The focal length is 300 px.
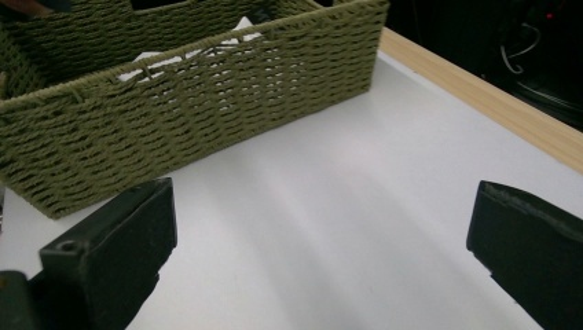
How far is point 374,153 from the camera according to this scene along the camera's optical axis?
0.318m

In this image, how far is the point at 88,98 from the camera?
22.6 centimetres

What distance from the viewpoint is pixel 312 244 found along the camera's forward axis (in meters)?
0.242

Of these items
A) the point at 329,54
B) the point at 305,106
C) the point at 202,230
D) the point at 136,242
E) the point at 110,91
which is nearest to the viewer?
the point at 136,242

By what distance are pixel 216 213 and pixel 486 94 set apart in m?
0.394

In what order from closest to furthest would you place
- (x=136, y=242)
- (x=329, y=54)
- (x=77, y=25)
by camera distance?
(x=136, y=242) < (x=329, y=54) < (x=77, y=25)

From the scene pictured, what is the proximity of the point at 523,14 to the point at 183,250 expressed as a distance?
156.8 cm

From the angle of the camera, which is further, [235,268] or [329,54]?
[329,54]

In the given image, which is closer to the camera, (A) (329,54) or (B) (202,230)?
(B) (202,230)

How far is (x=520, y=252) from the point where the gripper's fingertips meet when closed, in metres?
0.064

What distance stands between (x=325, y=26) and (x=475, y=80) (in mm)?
278

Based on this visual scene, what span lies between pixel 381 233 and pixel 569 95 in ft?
5.566

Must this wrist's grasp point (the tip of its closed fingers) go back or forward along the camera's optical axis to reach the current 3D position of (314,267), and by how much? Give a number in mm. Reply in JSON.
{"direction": "forward", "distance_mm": 116}

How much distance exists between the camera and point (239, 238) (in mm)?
254

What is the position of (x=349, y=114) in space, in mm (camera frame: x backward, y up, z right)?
(-362, 61, 71)

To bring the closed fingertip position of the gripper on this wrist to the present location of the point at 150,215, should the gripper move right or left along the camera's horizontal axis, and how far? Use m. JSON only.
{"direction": "left", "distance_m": 0.044}

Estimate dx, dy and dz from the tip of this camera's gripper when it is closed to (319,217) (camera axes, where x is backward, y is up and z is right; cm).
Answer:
(-14.8, -4.0, 1.6)

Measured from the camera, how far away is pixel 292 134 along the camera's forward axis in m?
0.343

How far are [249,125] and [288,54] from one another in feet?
0.281

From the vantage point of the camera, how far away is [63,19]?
38.2cm

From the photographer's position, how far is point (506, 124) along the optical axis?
14.53 inches

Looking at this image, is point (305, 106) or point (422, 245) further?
point (305, 106)

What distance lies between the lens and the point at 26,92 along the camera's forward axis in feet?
1.137

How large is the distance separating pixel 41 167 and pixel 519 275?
1.017 ft

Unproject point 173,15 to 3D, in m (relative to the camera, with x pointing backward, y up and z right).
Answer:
(-0.445, 0.224, -0.175)

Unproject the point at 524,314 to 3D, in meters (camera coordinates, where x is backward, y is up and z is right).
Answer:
(-0.198, -0.099, 0.155)

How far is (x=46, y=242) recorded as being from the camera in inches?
10.30
